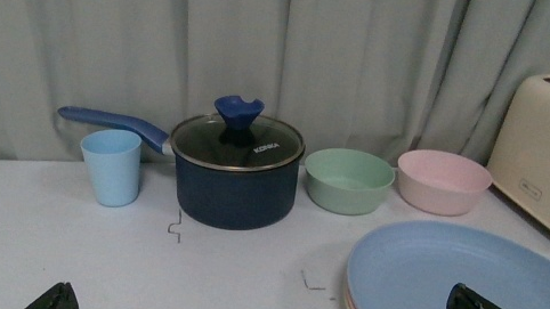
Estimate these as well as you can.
The light blue plate near (405,267) is located 43.8 centimeters from the end effector's fingertips.
